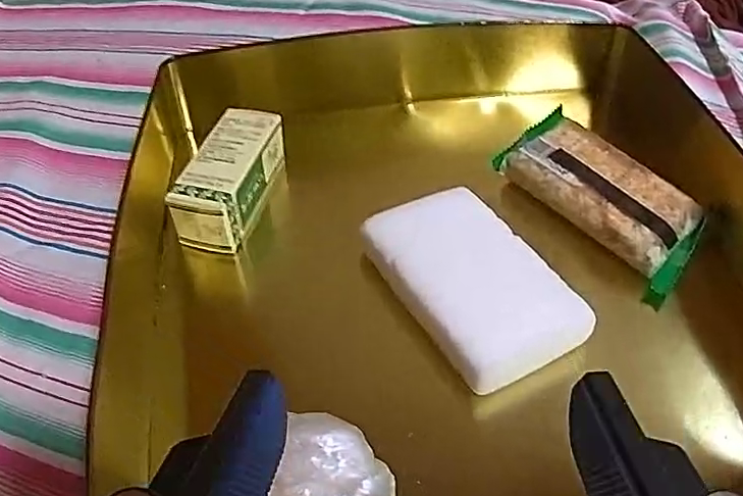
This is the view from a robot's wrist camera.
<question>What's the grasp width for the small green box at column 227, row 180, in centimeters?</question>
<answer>4.2 cm wide.</answer>
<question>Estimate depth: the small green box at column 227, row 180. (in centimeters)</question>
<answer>About 27.2 cm.</answer>
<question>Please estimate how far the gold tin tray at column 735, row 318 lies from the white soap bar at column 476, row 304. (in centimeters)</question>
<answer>13.0 cm or so.</answer>
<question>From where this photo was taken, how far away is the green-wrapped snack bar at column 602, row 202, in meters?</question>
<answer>The camera is 0.289 m from the green-wrapped snack bar at column 602, row 202.</answer>
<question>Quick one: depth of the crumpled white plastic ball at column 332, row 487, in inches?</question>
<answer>Close to 6.5 in.</answer>
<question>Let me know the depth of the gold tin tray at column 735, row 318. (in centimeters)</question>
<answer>It's roughly 26.6 cm from the lens.</answer>
